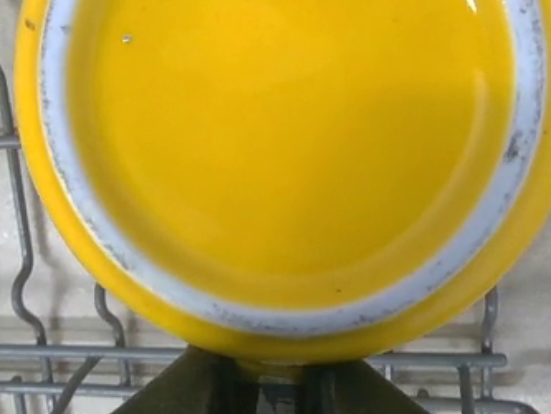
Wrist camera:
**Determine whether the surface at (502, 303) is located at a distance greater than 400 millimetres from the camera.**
no

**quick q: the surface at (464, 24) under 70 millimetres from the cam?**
no

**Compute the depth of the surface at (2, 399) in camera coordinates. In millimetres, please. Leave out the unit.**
230

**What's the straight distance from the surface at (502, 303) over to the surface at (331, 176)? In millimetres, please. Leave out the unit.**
115

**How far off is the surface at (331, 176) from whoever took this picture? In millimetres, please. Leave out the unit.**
94

